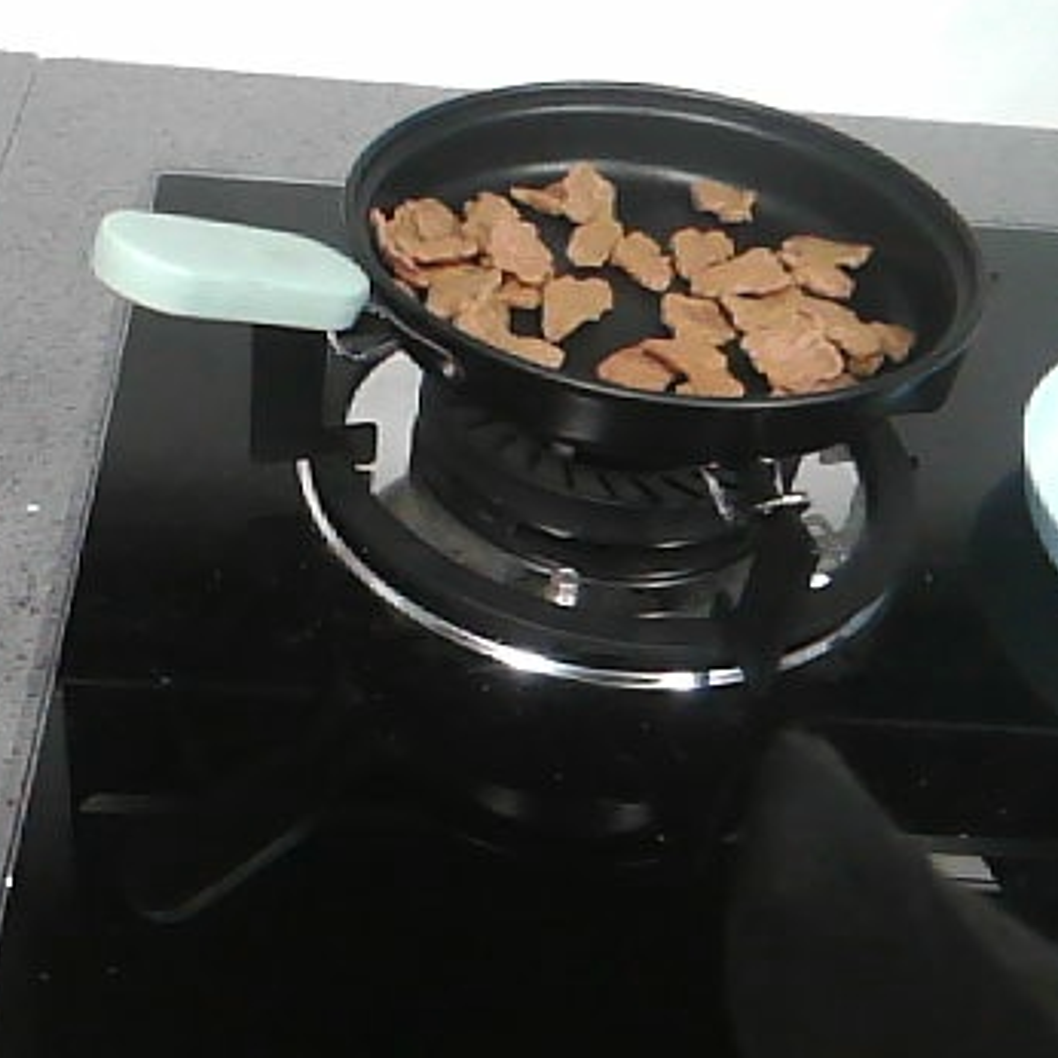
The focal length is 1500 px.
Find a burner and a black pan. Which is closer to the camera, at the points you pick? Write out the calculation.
Burner: pixel (561, 564), depth ~ 39.8 cm
Black pan: pixel (662, 142), depth ~ 45.3 cm
Compare the depths: 39.8 < 45.3
Closer: burner
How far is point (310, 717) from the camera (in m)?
0.371
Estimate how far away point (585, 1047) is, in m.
0.309
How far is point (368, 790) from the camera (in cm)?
35.5
